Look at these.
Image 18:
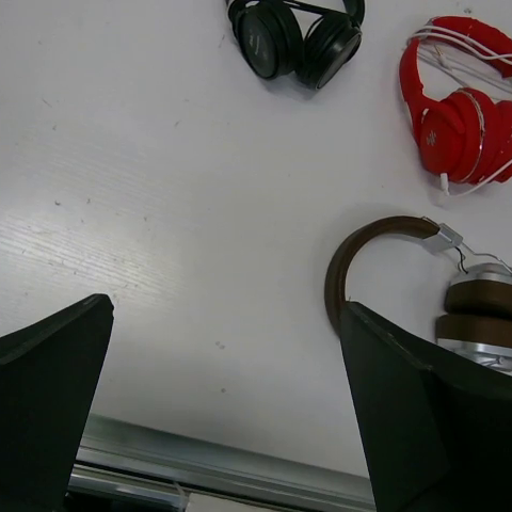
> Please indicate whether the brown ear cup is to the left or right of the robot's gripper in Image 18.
right
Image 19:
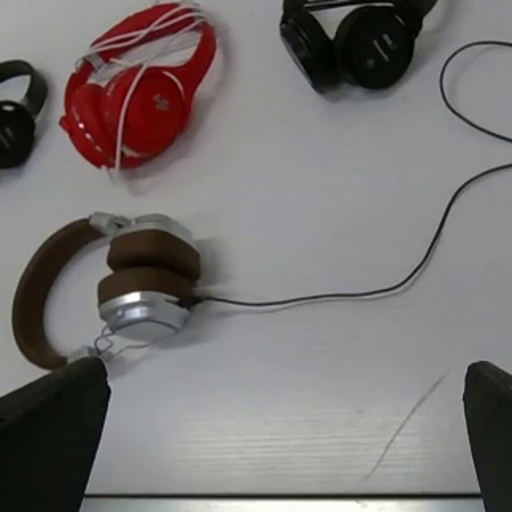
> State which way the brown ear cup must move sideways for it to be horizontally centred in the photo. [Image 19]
right
